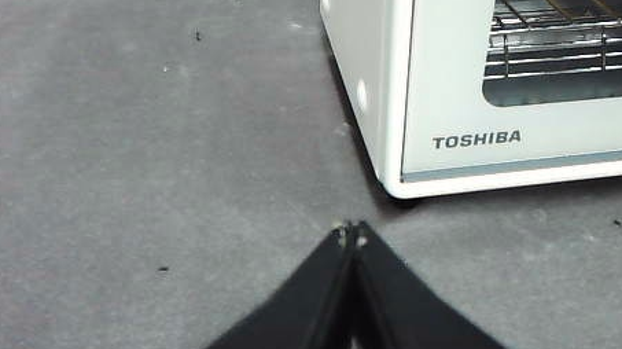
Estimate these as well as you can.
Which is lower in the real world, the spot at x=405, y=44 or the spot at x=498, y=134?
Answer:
the spot at x=498, y=134
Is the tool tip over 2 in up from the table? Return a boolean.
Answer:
true
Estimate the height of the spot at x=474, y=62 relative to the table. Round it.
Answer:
4 in
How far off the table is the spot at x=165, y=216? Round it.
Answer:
0 in
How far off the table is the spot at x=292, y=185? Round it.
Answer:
0 in
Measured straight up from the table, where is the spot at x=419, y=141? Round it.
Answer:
2 in
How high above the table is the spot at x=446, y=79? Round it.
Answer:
3 in
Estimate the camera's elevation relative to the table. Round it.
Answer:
8 in
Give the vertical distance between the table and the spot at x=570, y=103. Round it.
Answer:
3 in
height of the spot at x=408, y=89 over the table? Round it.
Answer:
3 in
